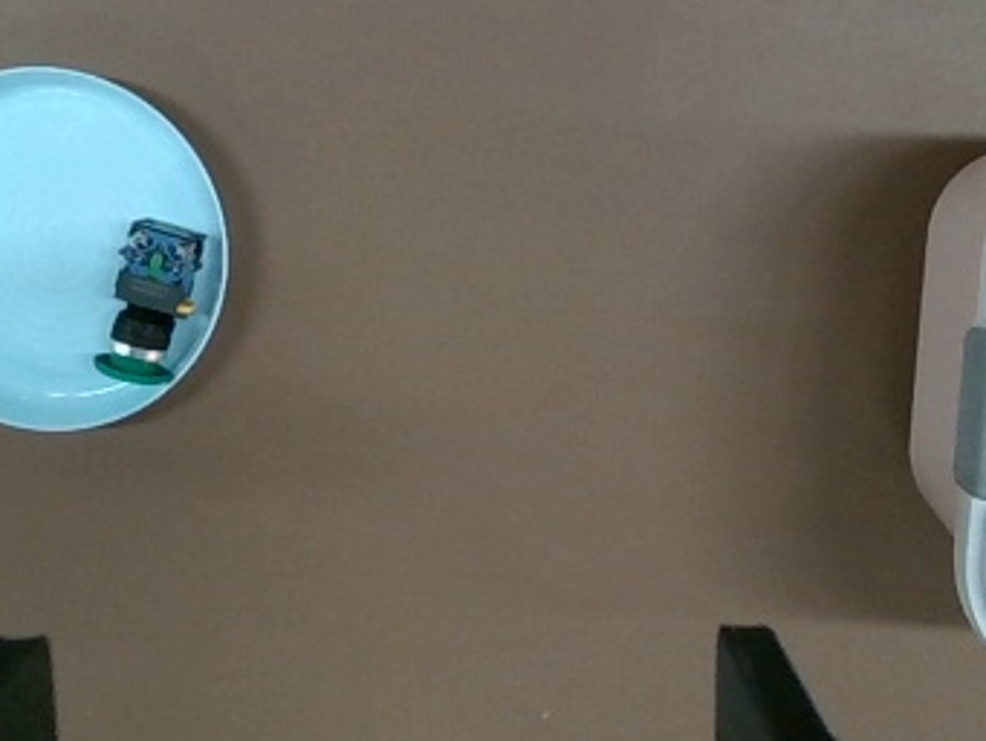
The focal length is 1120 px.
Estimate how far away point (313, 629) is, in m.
0.599
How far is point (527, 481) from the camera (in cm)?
58.7
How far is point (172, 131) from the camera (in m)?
0.549
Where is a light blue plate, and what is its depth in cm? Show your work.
Location: (7, 198)
Opposite edges: (46, 68), (46, 429)
Apparent size = 429 - 68 = 361 px
Physical size ≈ 18.4 cm
Depth = focal length × physical size / apparent size = 1120 × 18.4 / 361 = 57.1 cm
